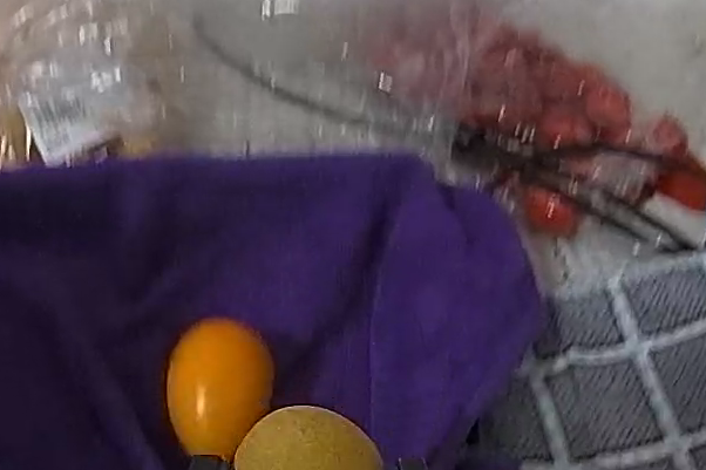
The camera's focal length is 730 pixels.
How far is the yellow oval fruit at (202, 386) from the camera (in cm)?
21.4
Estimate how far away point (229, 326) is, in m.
0.211
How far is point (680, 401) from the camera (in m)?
0.214
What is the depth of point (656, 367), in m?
0.223
